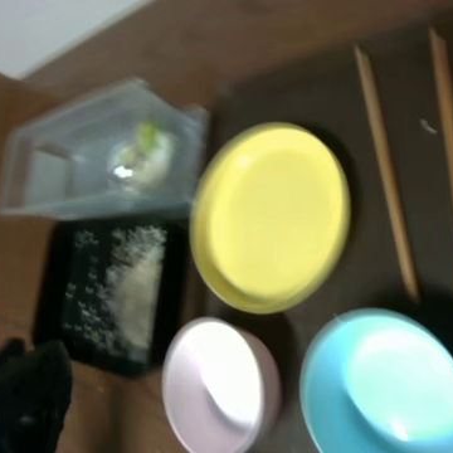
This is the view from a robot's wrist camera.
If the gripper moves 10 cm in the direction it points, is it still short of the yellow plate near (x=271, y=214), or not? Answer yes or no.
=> Yes
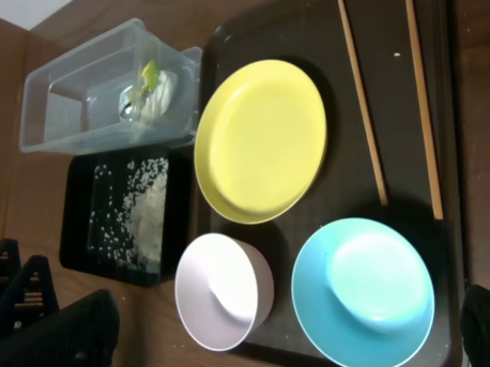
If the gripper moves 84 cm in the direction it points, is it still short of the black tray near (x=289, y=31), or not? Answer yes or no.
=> No
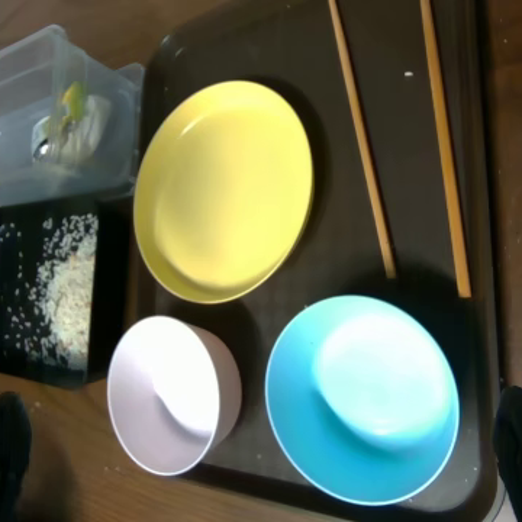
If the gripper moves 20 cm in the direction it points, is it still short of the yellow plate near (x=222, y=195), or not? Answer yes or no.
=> Yes
